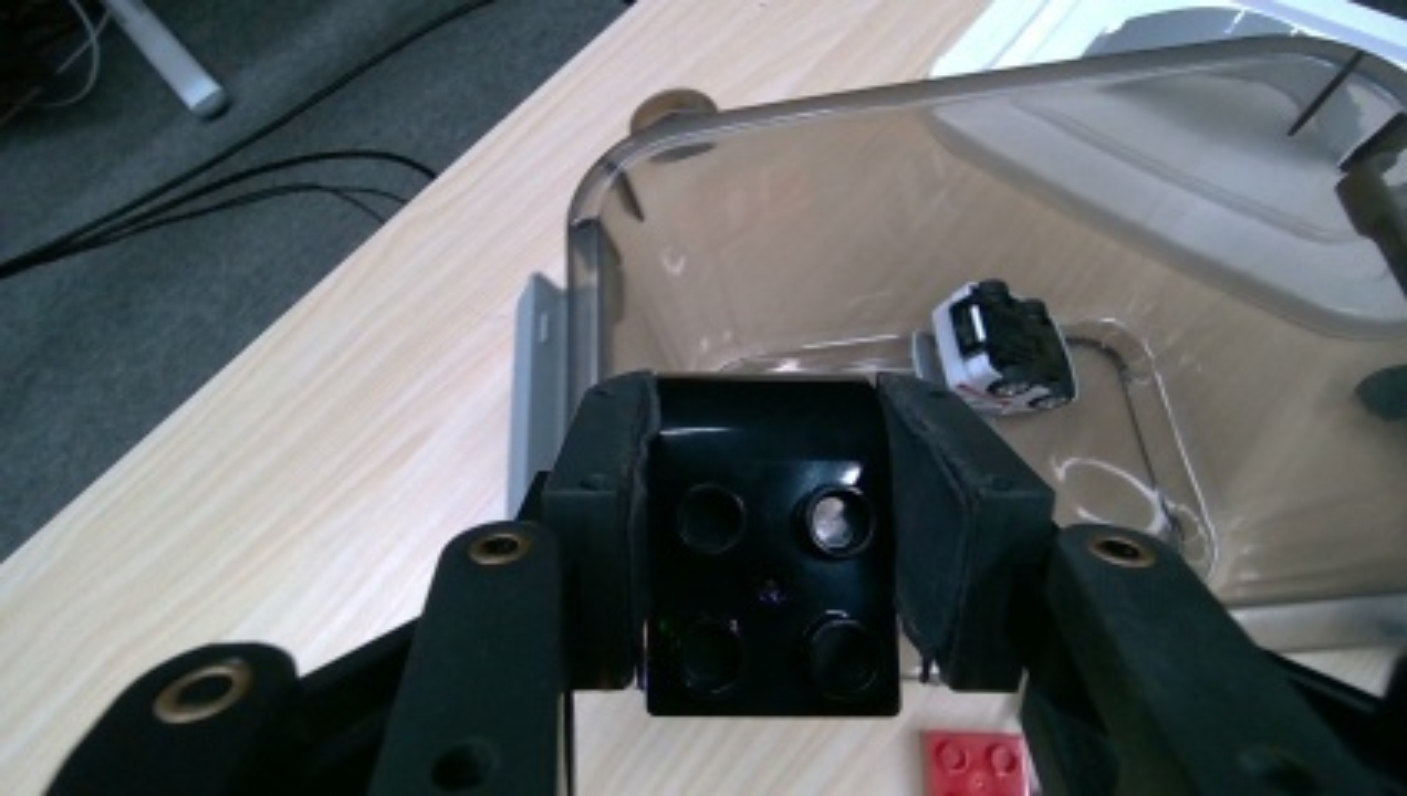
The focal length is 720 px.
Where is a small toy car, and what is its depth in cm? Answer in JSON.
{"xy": [1003, 356], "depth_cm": 25.8}
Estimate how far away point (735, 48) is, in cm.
41.2
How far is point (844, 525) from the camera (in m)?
0.094
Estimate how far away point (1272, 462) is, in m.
0.285
